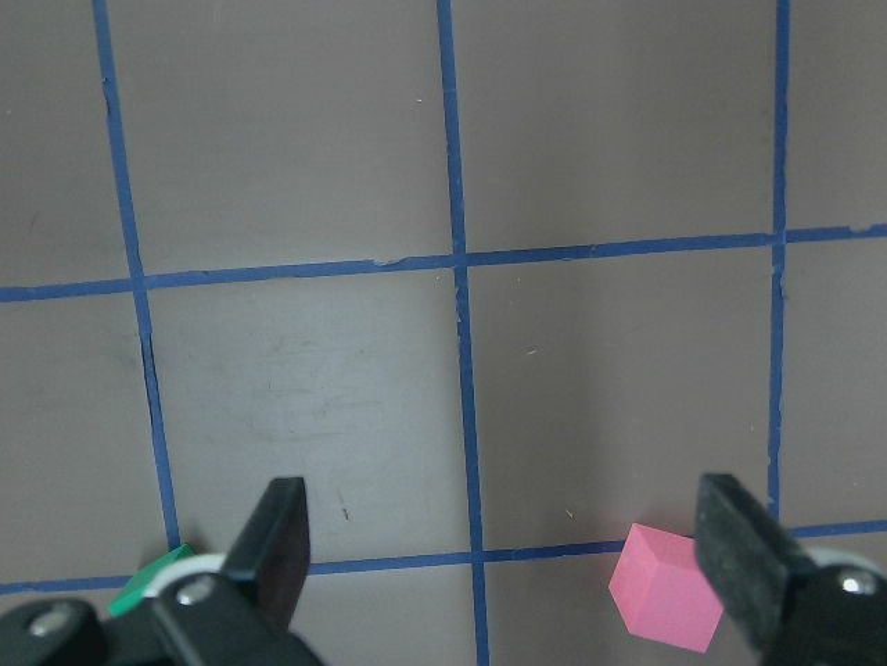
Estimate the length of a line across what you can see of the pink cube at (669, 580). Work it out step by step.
Real size: about 8.0 cm
Endpoints: (654, 638), (682, 535)
Size in the image = sqrt((682 - 654)^2 + (638 - 535)^2) = 107 px
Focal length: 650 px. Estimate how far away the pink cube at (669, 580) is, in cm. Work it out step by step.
Distance from the camera = focal length * real size / size in the image = 650 * 8.0 / 107 = 48.6 cm
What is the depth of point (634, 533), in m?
0.506
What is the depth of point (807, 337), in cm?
49.3
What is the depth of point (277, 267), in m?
0.474
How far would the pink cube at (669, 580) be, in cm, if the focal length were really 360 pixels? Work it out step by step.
Distance from the camera = focal length * real size / size in the image = 360 * 8.0 / 107 = 26.9 cm
